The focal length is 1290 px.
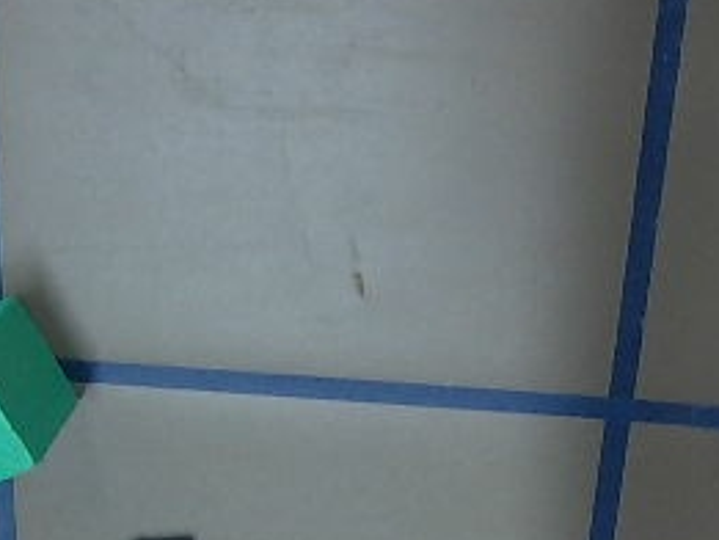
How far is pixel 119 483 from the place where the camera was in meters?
0.513

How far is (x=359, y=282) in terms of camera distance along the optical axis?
18.62 inches

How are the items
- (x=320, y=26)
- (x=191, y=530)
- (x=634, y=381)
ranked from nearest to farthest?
(x=320, y=26)
(x=634, y=381)
(x=191, y=530)

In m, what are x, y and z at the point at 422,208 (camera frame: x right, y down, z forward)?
(0.023, -0.022, 0.460)

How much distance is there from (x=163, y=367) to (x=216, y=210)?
2.62 inches

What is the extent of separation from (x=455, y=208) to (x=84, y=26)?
0.142 meters

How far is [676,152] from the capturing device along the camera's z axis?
1.454 ft

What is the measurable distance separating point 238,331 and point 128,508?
0.089 meters

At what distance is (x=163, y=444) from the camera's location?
0.505 m

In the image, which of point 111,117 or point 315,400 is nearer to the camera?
point 111,117

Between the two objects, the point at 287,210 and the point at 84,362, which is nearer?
the point at 287,210

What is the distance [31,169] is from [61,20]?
0.055 metres

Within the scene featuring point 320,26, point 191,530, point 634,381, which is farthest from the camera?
point 191,530

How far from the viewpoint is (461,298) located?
1.546 feet

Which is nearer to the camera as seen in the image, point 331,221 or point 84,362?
point 331,221

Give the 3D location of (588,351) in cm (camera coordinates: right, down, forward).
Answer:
(8.5, 3.0, 47.4)

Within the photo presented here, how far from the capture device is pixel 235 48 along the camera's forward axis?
44.6cm

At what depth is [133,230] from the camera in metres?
0.474

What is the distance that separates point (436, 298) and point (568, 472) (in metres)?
0.088

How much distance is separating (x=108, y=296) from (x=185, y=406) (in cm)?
5.1

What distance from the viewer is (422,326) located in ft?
1.565

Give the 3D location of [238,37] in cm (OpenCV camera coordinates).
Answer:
(-4.1, -8.0, 44.5)

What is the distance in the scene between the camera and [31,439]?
45.9cm
